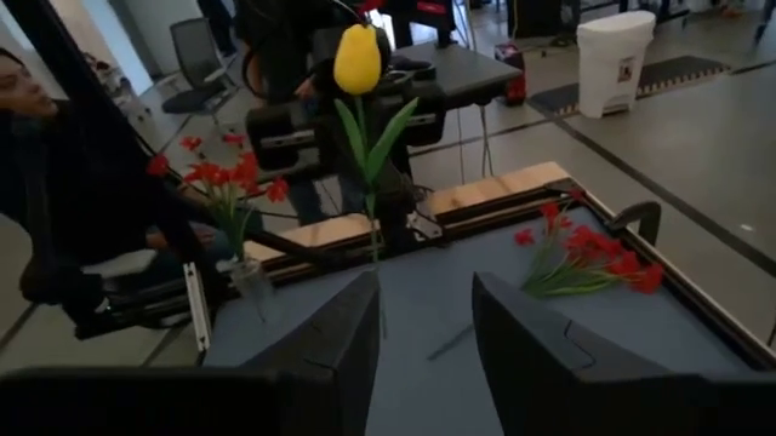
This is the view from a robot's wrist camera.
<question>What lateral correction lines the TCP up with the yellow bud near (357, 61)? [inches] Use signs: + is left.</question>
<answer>+1.5</answer>
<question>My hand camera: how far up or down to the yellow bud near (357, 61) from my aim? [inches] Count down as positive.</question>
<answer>-2.5</answer>
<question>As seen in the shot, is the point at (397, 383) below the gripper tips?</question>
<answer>yes</answer>
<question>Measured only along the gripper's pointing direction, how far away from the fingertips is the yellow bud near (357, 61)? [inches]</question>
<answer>9.2</answer>
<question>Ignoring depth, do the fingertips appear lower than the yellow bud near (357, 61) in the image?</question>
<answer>yes</answer>
